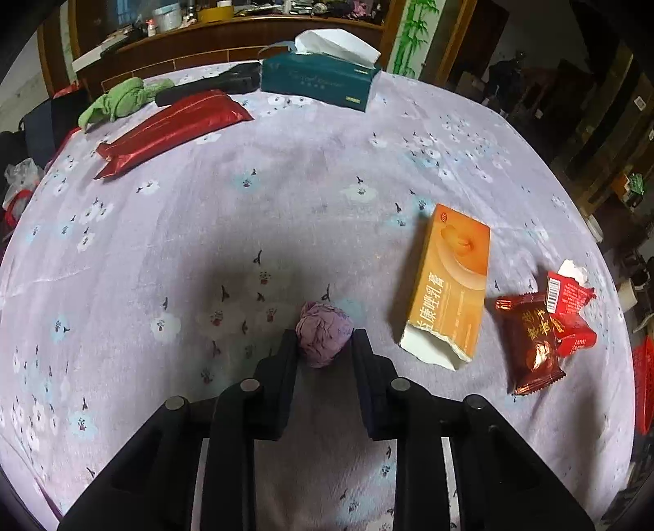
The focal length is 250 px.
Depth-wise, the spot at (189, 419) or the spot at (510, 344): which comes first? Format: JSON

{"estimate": "spot at (189, 419)"}

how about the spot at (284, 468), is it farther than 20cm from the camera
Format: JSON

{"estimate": false}

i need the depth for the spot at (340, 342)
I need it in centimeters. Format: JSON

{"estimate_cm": 11.0}

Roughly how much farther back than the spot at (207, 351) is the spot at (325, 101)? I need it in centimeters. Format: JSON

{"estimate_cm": 14.5}

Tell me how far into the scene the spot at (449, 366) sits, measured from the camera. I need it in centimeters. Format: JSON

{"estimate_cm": 12.9}

